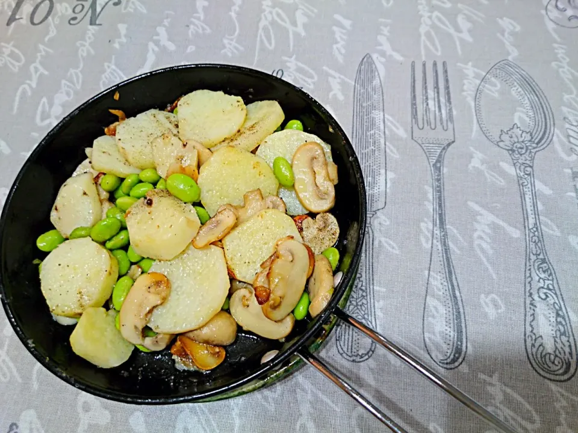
How far does the mushroom slice at pixel (286, 278) extend at its longest? In inches, please. Roughly is fine. Tell me briefly. Answer: About 2 inches, I think.
Give me the width of the white potato slice at pixel (191, 290), please. In inches, please. Roughly is fine. Tell me briefly. Answer: Around 2 inches across.
i need the depth for the mushroom slice at pixel (286, 278)
In inches, please. Roughly is fine. Tell me briefly. Answer: Around 13 inches.
